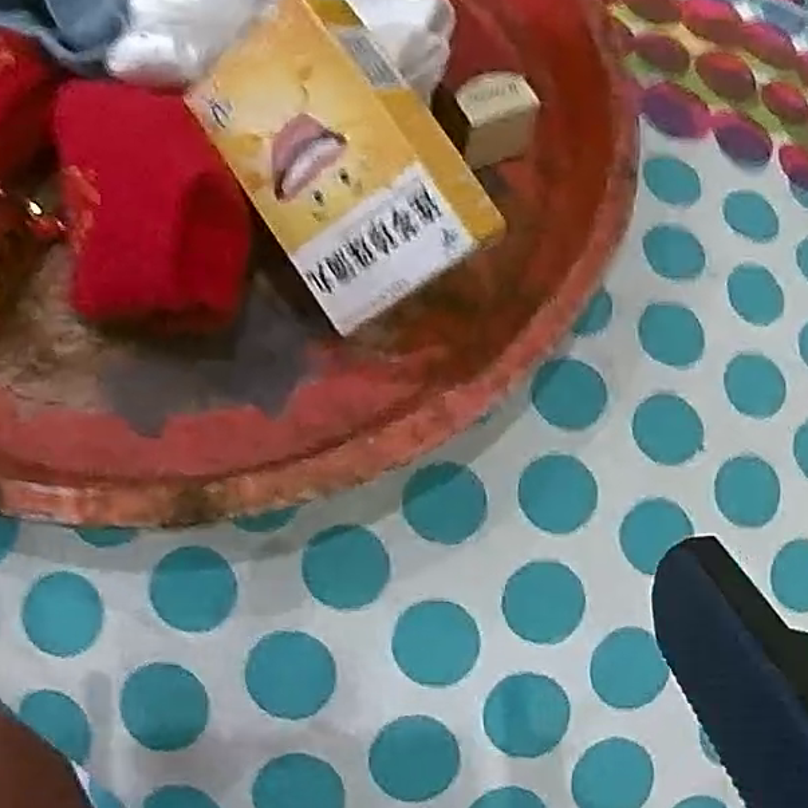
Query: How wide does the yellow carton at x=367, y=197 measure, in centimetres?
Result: 5.6cm.
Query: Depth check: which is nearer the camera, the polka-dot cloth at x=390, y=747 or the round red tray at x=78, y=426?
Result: The polka-dot cloth.
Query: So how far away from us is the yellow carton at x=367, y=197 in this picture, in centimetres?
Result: 22.2cm.
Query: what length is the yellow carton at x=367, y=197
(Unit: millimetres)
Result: 85mm.
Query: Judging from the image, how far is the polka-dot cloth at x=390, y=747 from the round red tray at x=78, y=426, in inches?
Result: 5.1in.
